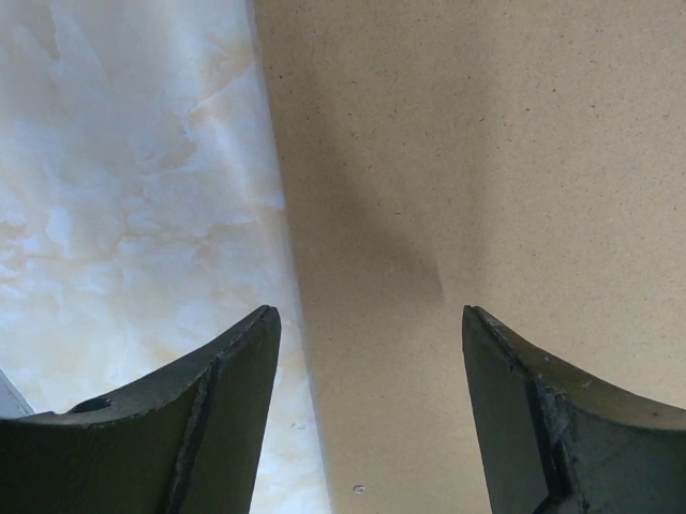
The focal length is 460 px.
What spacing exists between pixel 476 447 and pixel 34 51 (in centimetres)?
21.3

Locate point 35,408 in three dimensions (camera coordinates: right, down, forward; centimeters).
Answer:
(-12.7, 6.3, 19.7)

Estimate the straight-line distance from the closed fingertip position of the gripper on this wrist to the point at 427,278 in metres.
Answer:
0.028

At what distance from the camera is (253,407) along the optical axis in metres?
0.117

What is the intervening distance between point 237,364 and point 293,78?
8.2cm

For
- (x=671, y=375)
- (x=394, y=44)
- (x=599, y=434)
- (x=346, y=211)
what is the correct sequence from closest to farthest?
(x=599, y=434), (x=394, y=44), (x=346, y=211), (x=671, y=375)

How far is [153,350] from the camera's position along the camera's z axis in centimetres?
18.1

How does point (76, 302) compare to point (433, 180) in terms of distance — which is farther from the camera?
point (76, 302)

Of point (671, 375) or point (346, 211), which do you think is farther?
point (671, 375)

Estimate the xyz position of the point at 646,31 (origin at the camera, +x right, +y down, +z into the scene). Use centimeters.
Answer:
(8.5, -6.3, 12.4)

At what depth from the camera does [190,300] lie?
6.70 inches

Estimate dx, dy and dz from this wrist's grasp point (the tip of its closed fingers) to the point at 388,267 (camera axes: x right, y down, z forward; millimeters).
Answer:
(7, -16, 12)

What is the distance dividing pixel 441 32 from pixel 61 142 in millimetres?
118

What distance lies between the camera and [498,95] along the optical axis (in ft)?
0.439

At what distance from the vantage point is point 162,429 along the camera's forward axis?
0.067m

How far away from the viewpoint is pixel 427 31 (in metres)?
0.127

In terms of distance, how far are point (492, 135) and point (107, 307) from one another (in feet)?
0.480

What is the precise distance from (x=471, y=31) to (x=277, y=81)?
0.186ft

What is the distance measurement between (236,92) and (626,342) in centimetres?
16.6

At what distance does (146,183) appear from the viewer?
150 millimetres

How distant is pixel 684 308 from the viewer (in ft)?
0.539

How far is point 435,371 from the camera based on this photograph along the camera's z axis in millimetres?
182

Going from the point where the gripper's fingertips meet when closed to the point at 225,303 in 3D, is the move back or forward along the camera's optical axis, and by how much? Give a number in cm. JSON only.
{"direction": "forward", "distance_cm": 2.1}

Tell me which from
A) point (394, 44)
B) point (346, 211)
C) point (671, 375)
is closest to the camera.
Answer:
point (394, 44)

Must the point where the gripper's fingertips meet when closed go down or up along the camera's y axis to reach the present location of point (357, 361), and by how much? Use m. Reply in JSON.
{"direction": "down", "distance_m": 0.021}

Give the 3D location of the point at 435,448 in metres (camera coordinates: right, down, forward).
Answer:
(0.041, 0.084, 0.201)

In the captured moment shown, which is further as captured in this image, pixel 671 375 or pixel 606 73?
pixel 671 375
